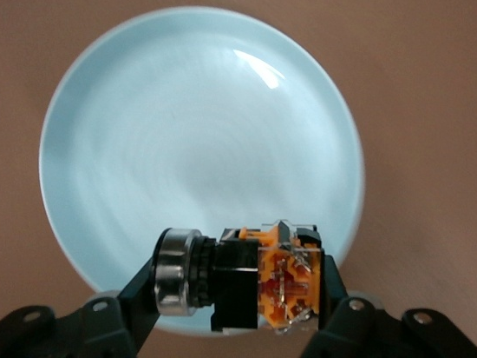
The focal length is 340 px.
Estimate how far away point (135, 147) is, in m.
0.21
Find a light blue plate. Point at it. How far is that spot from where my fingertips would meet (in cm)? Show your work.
Where the fingertips would meet: at (240, 280), depth: about 16.4 cm
Light blue plate: at (194, 118), depth: about 20.2 cm
Forward = object depth - fingertip depth = 20.2 - 16.4 = 3.8 cm
Right of the fingertips: about -3.0 cm
Down from the fingertips: about -8.3 cm
Distance = sqrt(forward^2 + right^2 + down^2) = sqrt(3.8^2 + (-3.0)^2 + (-8.3)^2) = 9.6 cm
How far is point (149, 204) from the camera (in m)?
0.21
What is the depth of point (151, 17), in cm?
18.1
